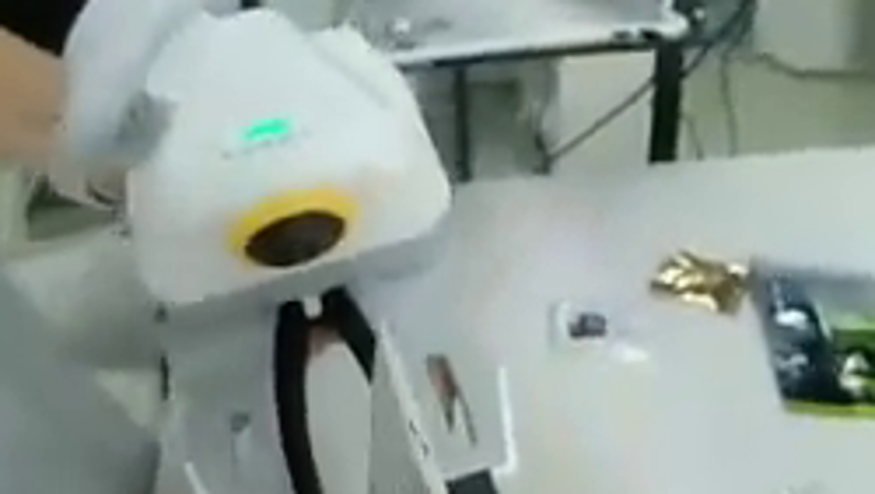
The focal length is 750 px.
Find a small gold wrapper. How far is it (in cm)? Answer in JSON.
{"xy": [687, 275], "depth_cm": 49.6}
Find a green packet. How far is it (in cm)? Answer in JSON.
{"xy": [852, 352], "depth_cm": 41.3}
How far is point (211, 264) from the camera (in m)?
0.154
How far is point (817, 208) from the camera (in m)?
0.588
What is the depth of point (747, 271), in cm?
49.9
